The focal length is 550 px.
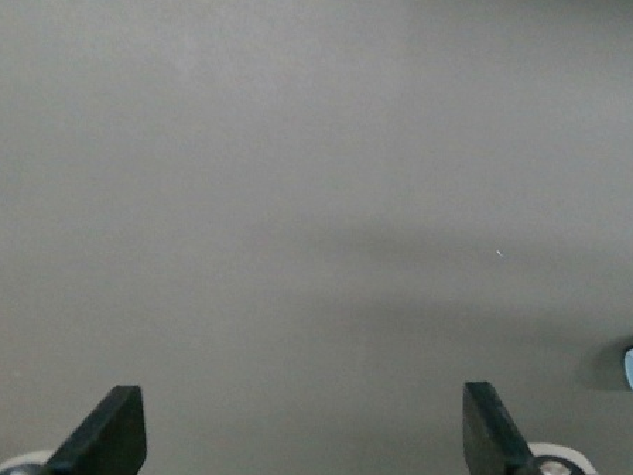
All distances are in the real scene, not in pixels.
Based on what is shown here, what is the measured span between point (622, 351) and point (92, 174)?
61.6 centimetres

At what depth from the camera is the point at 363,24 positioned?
0.531 meters

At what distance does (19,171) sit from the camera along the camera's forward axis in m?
0.573

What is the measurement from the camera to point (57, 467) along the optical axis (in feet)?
0.394

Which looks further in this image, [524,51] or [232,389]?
[232,389]

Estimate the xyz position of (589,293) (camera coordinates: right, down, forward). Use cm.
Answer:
(30.5, 6.2, 59.9)

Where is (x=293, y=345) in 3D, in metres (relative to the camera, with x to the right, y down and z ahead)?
(-0.025, 0.119, 0.617)

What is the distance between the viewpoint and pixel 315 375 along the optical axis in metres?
0.626

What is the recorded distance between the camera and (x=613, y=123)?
1.808 ft

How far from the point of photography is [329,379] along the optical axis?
627 millimetres

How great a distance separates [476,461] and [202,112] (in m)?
0.483

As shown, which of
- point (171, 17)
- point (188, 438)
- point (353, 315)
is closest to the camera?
point (171, 17)

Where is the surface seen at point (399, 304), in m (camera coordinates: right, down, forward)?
(0.091, 0.073, 0.603)

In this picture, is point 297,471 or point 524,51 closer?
point 524,51

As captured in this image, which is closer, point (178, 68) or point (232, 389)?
point (178, 68)

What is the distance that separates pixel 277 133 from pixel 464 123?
19.2 cm

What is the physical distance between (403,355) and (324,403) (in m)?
0.106

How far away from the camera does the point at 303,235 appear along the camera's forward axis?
0.585 meters

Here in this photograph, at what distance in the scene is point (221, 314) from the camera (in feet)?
1.998

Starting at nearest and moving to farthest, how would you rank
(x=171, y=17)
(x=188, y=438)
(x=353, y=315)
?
(x=171, y=17) < (x=353, y=315) < (x=188, y=438)

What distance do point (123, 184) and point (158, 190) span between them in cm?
3.7

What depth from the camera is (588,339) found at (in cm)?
61.3

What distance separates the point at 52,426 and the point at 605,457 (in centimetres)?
64.9
